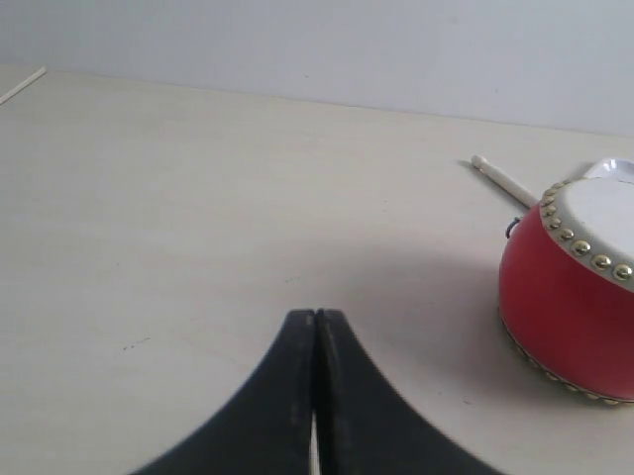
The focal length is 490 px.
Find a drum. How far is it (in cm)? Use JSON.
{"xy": [567, 281], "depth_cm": 28.8}
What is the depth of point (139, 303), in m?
0.345
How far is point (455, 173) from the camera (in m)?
0.546
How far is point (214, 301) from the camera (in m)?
0.353
